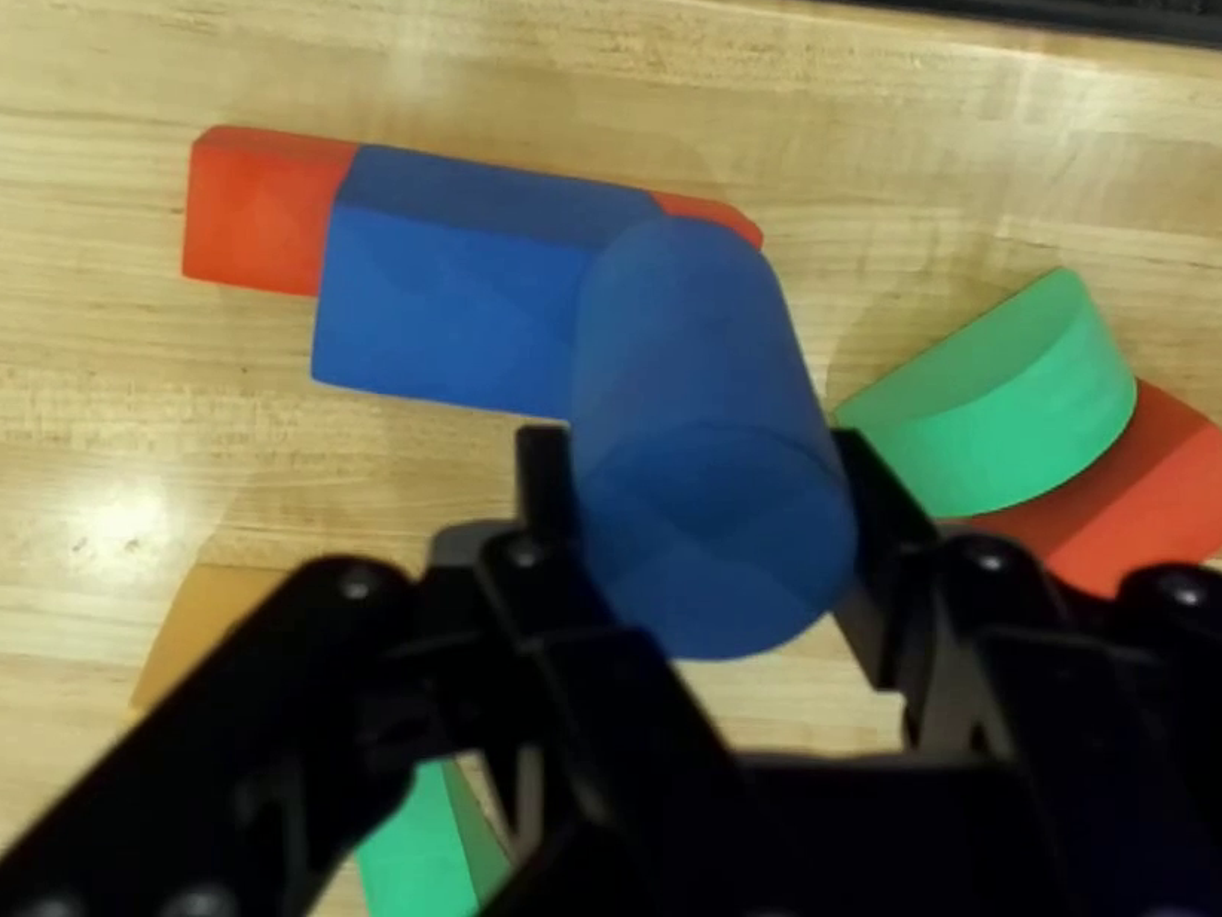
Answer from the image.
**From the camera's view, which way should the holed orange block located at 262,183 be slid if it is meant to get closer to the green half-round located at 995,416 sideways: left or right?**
right

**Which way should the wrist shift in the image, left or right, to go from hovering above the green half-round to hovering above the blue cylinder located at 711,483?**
left

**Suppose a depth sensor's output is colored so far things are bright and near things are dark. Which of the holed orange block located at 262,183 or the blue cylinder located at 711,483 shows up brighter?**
the holed orange block

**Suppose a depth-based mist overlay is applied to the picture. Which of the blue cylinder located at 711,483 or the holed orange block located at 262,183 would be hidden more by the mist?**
the holed orange block

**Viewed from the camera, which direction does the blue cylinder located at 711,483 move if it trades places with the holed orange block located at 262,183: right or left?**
left

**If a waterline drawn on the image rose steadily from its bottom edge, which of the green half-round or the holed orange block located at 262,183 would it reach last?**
the holed orange block

